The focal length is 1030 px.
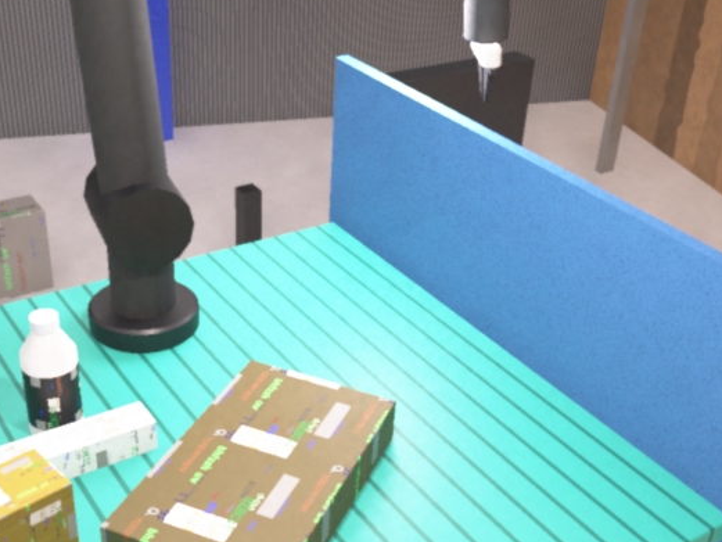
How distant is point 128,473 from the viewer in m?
1.10

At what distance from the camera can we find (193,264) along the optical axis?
150.3 centimetres

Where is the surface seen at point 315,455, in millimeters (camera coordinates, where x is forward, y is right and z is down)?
(1056, -47, 191)

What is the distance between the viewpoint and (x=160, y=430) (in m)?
1.16

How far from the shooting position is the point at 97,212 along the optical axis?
123.2 centimetres

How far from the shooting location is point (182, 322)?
130.3 cm

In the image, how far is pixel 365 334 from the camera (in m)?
1.36

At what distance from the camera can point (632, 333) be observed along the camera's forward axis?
1.15 metres

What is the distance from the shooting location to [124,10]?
1.11 m

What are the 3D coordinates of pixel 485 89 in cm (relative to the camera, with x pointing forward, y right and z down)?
(138.1, 16.6, -24.1)

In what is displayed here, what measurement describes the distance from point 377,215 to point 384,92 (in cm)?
18.9

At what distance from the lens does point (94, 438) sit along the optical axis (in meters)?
1.08

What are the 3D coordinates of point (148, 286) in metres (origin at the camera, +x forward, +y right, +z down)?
(1.280, -0.265, 0.019)
